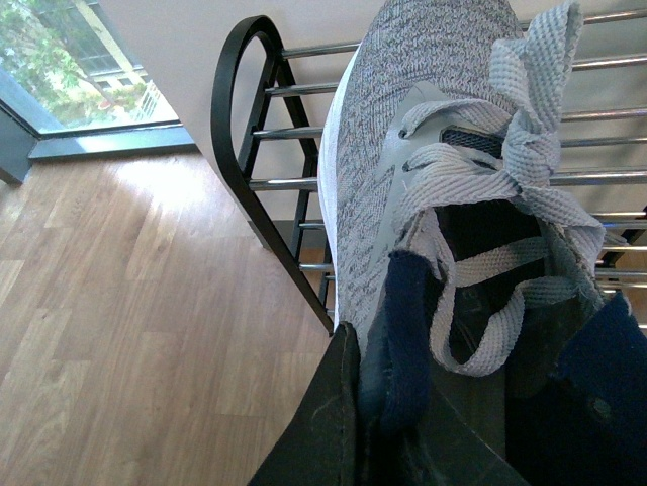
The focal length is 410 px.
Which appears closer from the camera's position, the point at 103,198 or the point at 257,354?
the point at 257,354

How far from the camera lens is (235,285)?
0.885 meters

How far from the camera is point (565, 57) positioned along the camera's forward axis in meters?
0.083

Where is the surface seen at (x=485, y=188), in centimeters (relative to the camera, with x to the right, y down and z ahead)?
(3.6, -1.3, 8.8)

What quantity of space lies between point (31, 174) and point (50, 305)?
20.71 inches

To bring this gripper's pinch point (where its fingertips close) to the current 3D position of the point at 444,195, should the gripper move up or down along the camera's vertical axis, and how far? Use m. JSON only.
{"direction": "up", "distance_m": 0.032}

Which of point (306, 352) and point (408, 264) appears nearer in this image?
point (408, 264)

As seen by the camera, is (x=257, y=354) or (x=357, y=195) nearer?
(x=357, y=195)

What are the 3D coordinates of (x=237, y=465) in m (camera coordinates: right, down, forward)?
(-0.150, 0.379, 0.701)

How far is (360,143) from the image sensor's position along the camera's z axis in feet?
0.440

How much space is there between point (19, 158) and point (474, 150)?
152.8 cm

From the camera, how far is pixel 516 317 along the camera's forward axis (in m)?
0.119

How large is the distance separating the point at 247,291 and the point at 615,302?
0.822 m

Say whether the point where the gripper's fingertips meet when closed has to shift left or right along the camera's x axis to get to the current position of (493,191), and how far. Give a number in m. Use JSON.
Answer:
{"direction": "right", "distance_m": 0.029}

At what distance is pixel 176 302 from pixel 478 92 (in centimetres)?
86.8

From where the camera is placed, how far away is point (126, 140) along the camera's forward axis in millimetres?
1158

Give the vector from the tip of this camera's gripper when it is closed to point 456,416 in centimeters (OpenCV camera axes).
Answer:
(1.3, 0.6, -3.7)

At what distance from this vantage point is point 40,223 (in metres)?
1.121

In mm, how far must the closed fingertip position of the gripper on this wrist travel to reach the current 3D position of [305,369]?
692

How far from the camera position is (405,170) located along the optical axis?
104mm

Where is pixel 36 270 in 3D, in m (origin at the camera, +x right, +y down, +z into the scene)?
(-0.738, 0.058, 1.031)

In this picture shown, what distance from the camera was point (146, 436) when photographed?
0.761m

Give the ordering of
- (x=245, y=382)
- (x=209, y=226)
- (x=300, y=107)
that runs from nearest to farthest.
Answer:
(x=300, y=107)
(x=245, y=382)
(x=209, y=226)

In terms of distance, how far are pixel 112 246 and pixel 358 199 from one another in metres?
1.050

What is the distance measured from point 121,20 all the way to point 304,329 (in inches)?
22.83

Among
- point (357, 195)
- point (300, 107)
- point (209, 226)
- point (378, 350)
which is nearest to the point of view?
point (378, 350)

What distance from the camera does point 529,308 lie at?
0.123 m
